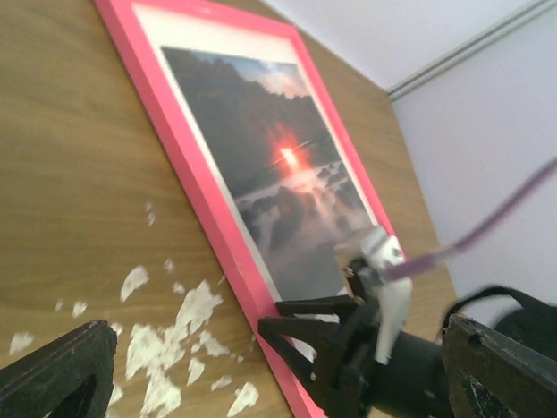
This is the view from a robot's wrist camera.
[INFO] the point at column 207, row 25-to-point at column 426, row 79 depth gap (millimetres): 449
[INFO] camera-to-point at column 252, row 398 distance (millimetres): 284
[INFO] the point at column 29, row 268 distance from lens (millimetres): 205
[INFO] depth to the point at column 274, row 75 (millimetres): 481
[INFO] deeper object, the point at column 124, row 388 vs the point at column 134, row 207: point at column 134, row 207
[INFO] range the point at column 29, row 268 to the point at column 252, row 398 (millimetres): 192
